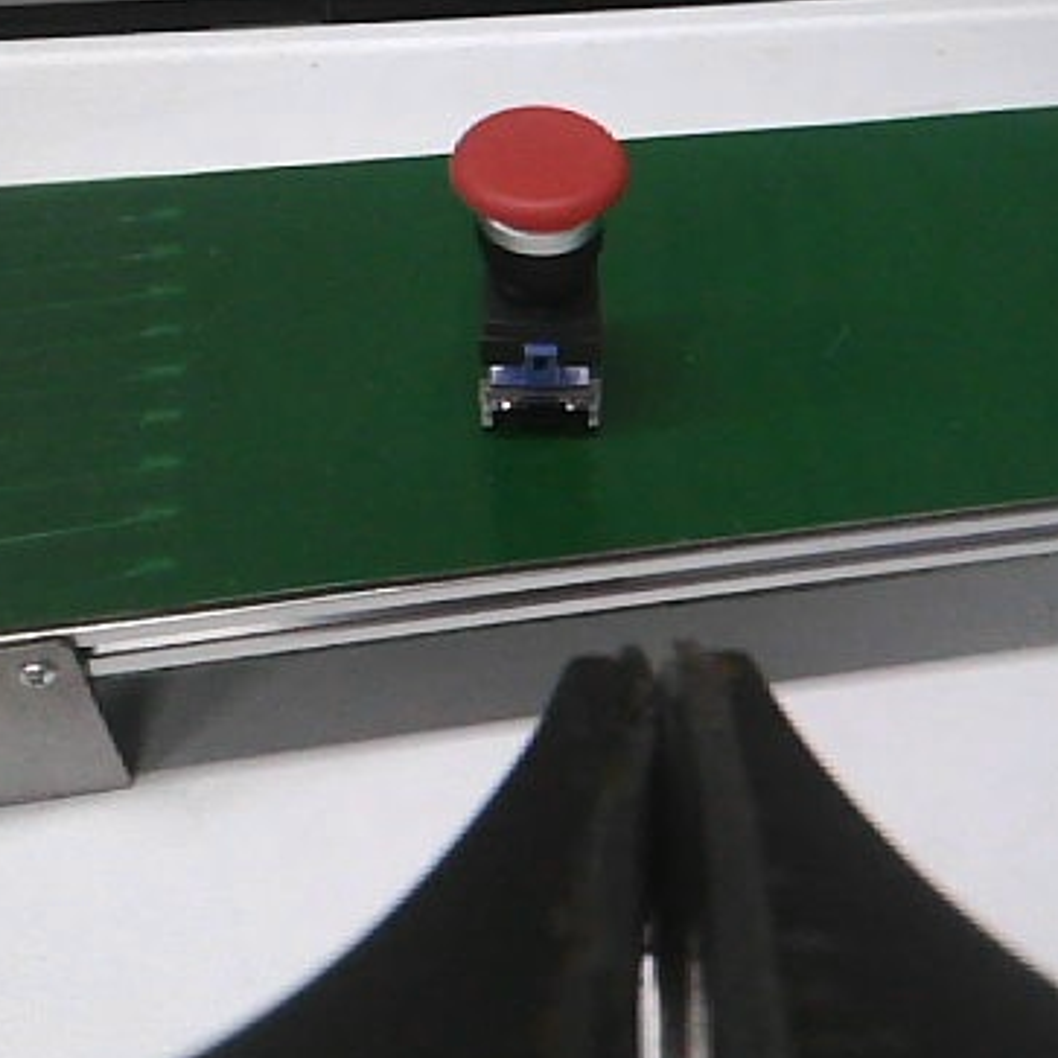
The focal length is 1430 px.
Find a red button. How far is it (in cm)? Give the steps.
Pixel: (540, 167)
Opposite edges: (460, 142), (618, 194)
Apparent span = sqrt((618 - 460)^2 + (194 - 142)^2) = 166 px
Physical span: about 3.5 cm
Distance = focal length * physical span / apparent span = 1430 * 3.5 / 166 = 30.2 cm
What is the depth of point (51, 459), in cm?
34.1
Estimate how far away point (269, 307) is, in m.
0.377
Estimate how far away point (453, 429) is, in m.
0.354
